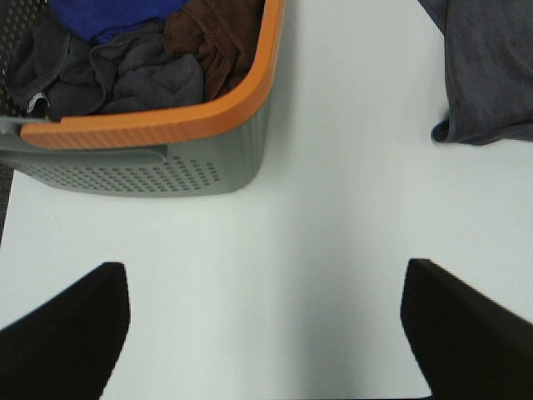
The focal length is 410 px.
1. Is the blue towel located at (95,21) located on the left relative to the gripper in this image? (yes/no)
Yes.
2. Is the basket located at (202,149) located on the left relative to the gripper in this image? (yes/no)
Yes.
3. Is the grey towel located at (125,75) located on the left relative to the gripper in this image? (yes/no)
Yes.
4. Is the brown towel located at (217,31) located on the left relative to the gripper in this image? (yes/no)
Yes.
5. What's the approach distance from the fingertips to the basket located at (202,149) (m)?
About 0.164m.
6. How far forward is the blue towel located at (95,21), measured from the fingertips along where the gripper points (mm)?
About 321mm.
